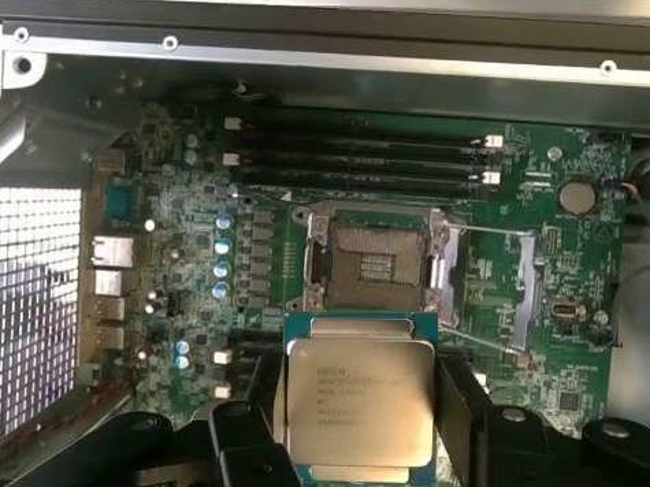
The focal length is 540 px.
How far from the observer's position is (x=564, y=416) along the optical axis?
1.087 feet

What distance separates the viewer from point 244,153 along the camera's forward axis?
0.316m

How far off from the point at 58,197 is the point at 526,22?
0.228 meters

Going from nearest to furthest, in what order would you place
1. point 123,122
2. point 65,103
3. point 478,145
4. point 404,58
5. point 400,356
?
point 400,356
point 404,58
point 65,103
point 123,122
point 478,145

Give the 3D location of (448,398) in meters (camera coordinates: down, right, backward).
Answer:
(0.038, 0.031, -0.135)

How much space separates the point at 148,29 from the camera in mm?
171

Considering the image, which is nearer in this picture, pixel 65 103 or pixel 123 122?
pixel 65 103

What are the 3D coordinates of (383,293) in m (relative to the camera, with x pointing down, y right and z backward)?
(0.030, 0.035, -0.327)

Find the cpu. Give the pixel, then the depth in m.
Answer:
(360, 400), 0.145 m

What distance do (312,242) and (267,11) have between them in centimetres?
17.3

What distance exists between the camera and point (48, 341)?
266 mm

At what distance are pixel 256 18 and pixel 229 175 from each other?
6.44 inches

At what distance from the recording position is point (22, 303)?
238 mm

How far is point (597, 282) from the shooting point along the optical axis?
323 millimetres

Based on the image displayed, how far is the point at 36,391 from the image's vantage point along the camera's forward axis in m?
0.258

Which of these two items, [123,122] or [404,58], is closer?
[404,58]

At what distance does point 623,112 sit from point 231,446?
25.2 centimetres

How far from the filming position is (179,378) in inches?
13.32
